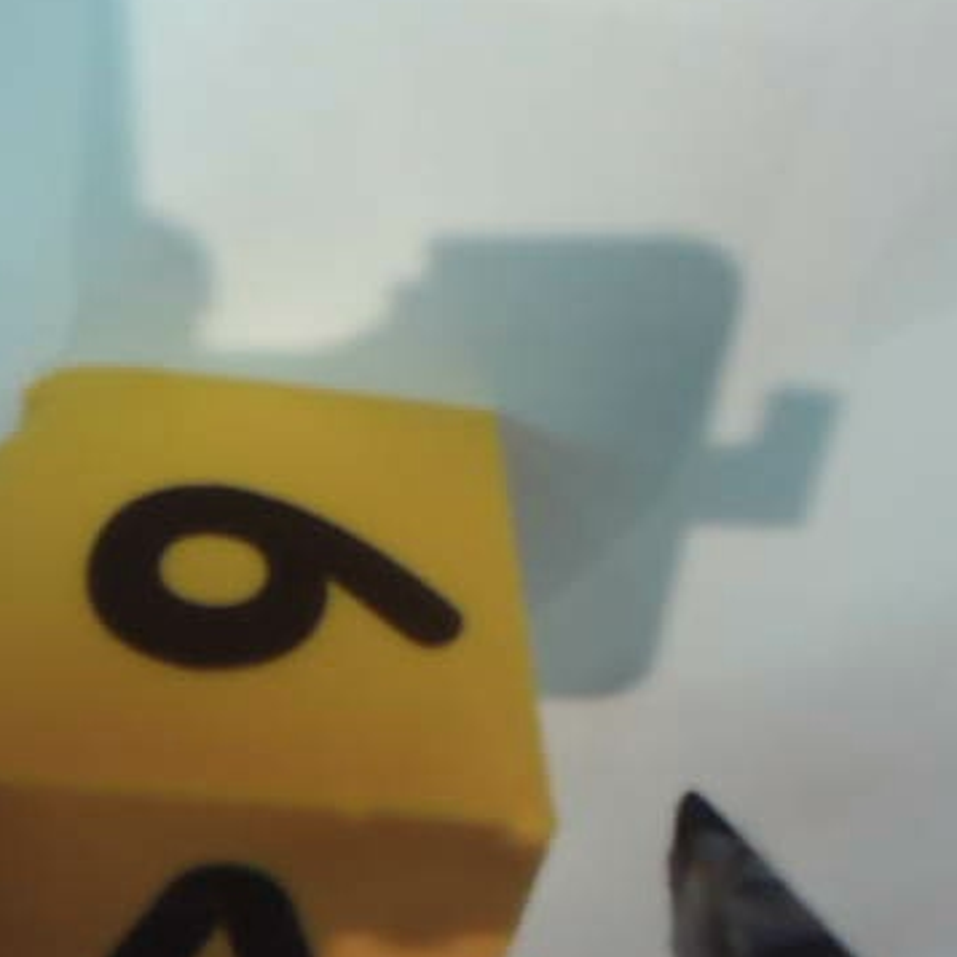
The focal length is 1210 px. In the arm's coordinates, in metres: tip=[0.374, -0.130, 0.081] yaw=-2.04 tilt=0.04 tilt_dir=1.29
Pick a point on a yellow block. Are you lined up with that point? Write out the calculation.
Yellow block: pixel (207, 644)
Spot straight below the gripper: (238, 836)
Error right in the image ≈ -0.003 m
Error up in the image ≈ 0.014 m
Image right, in the arm's axes = (cos(yaw), sin(yaw)) = (cos(-2.04), sin(-2.04)) = (-0.452, -0.892)
Image up, in the arm's axes = (-sin(yaw), cos(yaw)) = (0.892, -0.452)
Move = error right · image right + error up · image up = -0.003 · (-0.452, -0.892) + 0.014 · (0.892, -0.452) = (0.014, -0.004) m
New position = tip + move = (0.374, -0.130) + (0.014, -0.004) = (0.388, -0.134) m
Distance to move = √(0.014² + (-0.004)²) = 0.015 m
Lined up (within 0.02 m)? 0.015 < 0.02, so yes
